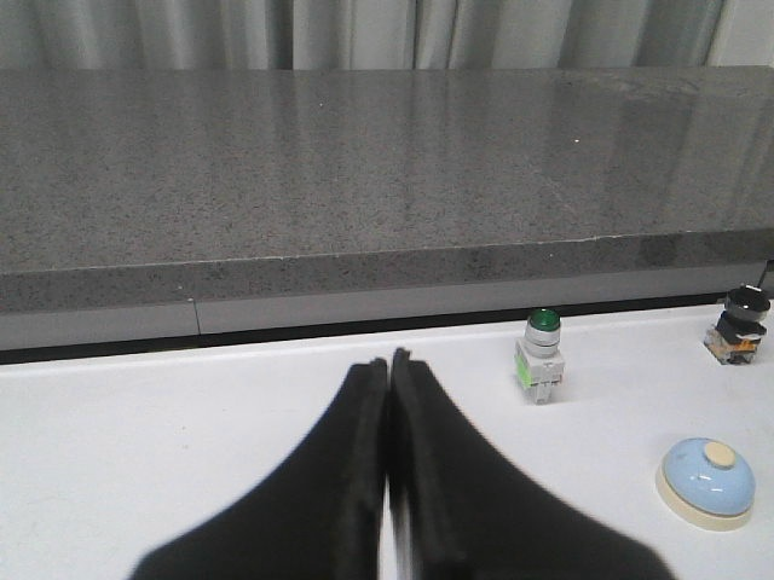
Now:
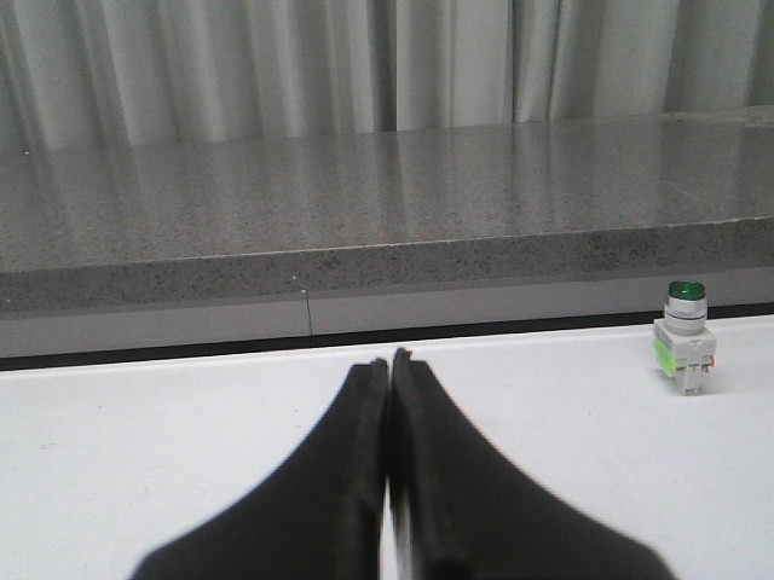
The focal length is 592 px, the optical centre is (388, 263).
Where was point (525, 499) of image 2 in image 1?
on the gripper
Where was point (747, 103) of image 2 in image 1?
[634, 60]
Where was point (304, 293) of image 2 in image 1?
[190, 300]
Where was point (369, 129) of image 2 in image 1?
[263, 65]
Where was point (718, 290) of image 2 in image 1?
[574, 292]
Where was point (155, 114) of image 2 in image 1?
[16, 34]
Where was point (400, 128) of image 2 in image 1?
[297, 66]
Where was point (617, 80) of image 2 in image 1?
[517, 29]
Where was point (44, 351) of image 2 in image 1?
out of view
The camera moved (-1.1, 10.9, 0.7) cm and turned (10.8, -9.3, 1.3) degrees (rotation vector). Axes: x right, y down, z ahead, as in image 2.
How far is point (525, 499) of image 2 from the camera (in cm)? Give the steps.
In image 1: it moves with the camera, so can't triangulate
Depth ≈ 7.0 cm
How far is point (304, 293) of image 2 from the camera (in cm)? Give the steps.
In image 1: (190, 300)
Lens distortion: small
Without the rotation = (190, 300) rotated by (-10.8, 9.3, -1.3) degrees = (290, 415)
Parallax in y = 415 - 293 = 122 px
Pixels from centre = 415 - 263 = 152 px
Depth = (focal length × move down - pixels from centre × move ahead) / parallax = (592 × 10.9 - 152 × 0.7) / 122 = (6452.8 - 106.4) / 122 = 6346.4 / 122 = 52.0 cm
